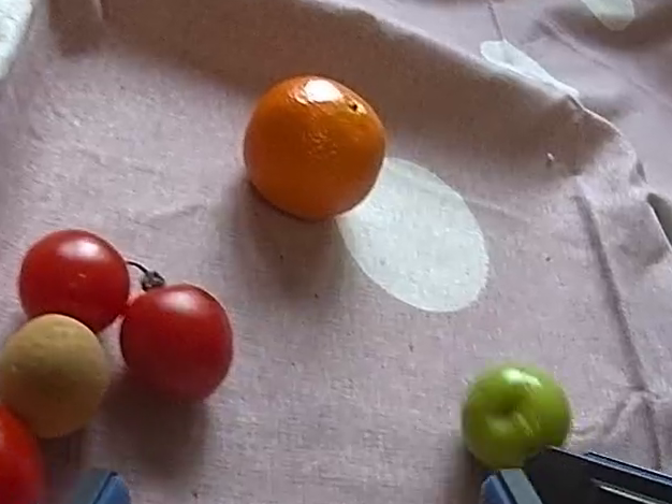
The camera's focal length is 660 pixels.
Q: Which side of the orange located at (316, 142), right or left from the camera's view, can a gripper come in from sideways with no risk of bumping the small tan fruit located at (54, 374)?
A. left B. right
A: B.
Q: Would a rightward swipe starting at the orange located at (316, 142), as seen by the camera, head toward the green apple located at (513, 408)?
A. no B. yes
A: B.
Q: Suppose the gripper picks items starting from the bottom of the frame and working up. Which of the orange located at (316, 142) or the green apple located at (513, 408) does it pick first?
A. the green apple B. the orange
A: A.
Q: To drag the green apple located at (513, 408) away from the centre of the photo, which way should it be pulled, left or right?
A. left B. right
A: B.
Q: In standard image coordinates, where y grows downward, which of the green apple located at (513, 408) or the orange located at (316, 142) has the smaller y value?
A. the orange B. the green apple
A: A.
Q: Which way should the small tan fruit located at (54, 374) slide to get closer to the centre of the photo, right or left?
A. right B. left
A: A.
